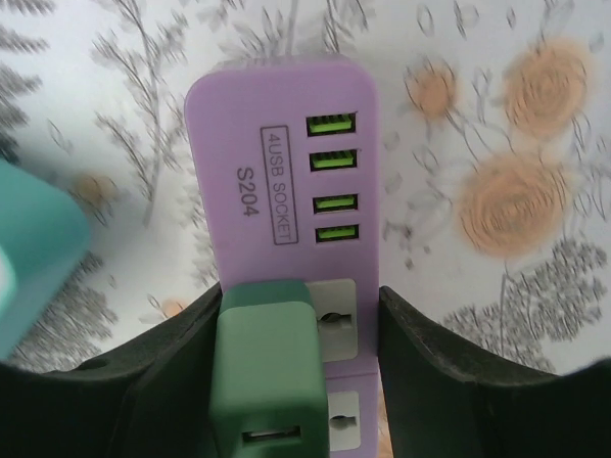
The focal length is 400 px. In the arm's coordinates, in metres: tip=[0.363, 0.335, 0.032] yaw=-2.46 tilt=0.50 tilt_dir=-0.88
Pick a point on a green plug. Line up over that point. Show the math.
Green plug: at (267, 375)
Spot straight below the gripper: (306, 292)
Offset right in the image ~ -0.008 m
Offset up in the image ~ 0.008 m (as if seen from straight overhead; perspective puts the point's pixel below the landing spot)
Image right, in the arm's axes = (cos(yaw), sin(yaw)) = (cos(-2.46), sin(-2.46)) = (-0.777, -0.630)
Image up, in the arm's axes = (-sin(yaw), cos(yaw)) = (0.630, -0.777)
Move = offset right * image right + offset up * image up = -0.008 * (-0.777, -0.630) + 0.008 * (0.630, -0.777) = (0.011, -0.001) m
New position = tip + move = (0.363, 0.335) + (0.011, -0.001) = (0.374, 0.334) m
Distance to move = sqrt(0.011**2 + (-0.001)**2) = 0.011 m
Lined up before the move (within 0.02 m)? 0.011 < 0.02, so yes
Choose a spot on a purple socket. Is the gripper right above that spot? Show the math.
Purple socket: at (279, 150)
Spot straight below the gripper: (306, 292)
Offset right in the image ~ -0.006 m
Offset up in the image ~ 0.056 m
Image right, in the arm's axes = (cos(yaw), sin(yaw)) = (cos(-2.46), sin(-2.46)) = (-0.777, -0.630)
Image up, in the arm's axes = (-sin(yaw), cos(yaw)) = (0.630, -0.777)
Move = offset right * image right + offset up * image up = -0.006 * (-0.777, -0.630) + 0.056 * (0.630, -0.777) = (0.040, -0.040) m
New position = tip + move = (0.363, 0.335) + (0.040, -0.040) = (0.403, 0.295) m
Distance to move = sqrt(0.040**2 + (-0.040)**2) = 0.057 m
Lined up (within 0.02 m)? 0.057 >= 0.02, so no
